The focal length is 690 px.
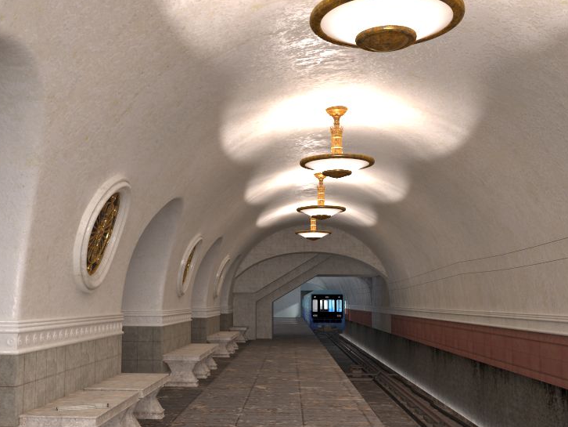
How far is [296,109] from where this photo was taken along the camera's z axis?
9.38m

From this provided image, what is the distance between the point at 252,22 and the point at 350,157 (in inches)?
129

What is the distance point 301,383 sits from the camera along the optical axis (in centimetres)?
1171

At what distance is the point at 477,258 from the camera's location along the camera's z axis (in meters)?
12.6

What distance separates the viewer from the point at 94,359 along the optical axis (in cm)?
719

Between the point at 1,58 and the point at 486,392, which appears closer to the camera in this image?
the point at 1,58

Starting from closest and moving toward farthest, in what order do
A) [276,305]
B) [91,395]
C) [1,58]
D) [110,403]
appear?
1. [1,58]
2. [110,403]
3. [91,395]
4. [276,305]

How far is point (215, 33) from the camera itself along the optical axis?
5.98 m

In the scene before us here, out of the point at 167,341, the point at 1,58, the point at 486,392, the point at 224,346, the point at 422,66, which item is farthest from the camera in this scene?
the point at 224,346

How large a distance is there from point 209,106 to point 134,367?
523 centimetres

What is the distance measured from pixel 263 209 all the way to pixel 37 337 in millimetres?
11801

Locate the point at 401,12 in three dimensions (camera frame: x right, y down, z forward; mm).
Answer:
(729, -1245, 4444)

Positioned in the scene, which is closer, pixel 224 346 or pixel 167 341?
pixel 167 341

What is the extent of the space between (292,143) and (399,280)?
1126 cm

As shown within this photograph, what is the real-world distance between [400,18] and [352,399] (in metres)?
6.58

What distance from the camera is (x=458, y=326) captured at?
1464cm

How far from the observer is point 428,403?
16.7 meters

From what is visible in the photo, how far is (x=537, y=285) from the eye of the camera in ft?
32.7

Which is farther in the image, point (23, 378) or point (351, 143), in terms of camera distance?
point (351, 143)

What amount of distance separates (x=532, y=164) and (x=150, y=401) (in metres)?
5.30

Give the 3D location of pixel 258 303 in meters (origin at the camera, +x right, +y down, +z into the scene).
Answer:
(-0.96, 3.39, 26.00)

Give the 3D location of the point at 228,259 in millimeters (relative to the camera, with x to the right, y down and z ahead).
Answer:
(-1514, 1266, 18928)

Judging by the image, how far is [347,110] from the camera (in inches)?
381
